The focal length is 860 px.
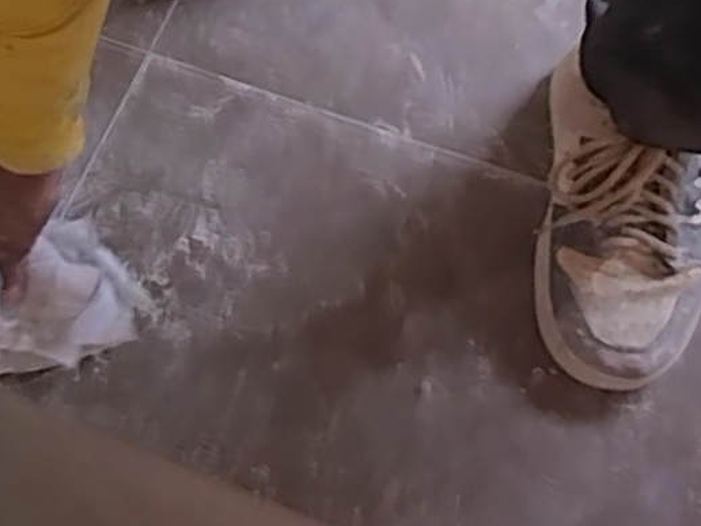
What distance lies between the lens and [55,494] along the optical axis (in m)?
0.662

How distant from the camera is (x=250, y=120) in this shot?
69.8 cm

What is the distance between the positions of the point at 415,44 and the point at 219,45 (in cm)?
16.7

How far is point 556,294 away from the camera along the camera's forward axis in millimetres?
646

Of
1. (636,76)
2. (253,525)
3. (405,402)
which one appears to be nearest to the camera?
(636,76)

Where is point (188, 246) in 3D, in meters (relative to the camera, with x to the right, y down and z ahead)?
(-0.121, -0.012, 0.638)

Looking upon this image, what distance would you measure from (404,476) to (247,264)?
181 mm

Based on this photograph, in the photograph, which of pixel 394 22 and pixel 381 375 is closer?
pixel 381 375

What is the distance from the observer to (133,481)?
0.676 meters

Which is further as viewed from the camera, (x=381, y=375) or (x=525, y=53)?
(x=525, y=53)

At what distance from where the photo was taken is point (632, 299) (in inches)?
25.09

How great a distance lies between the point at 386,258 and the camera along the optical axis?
666mm

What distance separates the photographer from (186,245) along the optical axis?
0.638 metres

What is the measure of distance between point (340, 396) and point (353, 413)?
15 mm

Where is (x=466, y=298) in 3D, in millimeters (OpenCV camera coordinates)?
(81, 25, 667)

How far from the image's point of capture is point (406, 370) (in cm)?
63.1

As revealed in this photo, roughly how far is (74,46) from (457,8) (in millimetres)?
451

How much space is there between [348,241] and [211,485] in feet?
0.747

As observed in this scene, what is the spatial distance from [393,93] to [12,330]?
14.15 inches

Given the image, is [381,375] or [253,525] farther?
[253,525]

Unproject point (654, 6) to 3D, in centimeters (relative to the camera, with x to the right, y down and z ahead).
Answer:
(17.1, -15.0, 54.3)

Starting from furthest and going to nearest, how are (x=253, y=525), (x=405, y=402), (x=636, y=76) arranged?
1. (x=253, y=525)
2. (x=405, y=402)
3. (x=636, y=76)

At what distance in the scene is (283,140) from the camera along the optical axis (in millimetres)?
692
